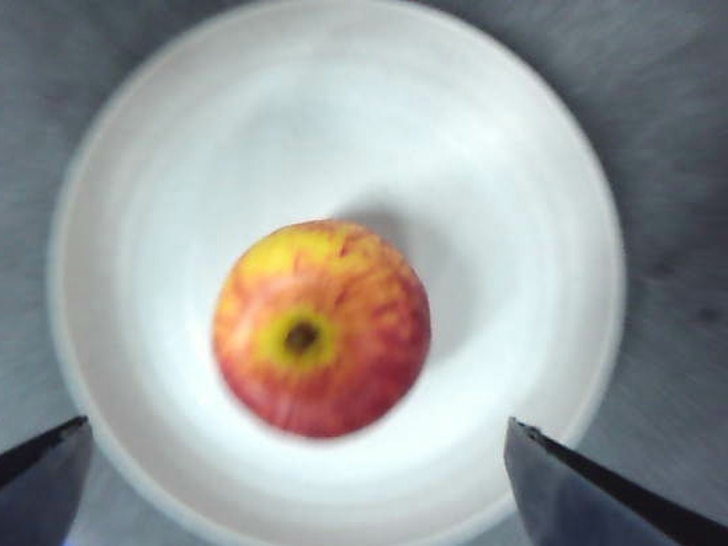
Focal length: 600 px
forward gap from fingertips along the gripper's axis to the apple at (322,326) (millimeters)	45
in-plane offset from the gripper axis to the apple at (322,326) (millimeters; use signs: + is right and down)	[3, -8]
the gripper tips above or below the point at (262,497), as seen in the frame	above
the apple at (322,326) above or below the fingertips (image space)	above
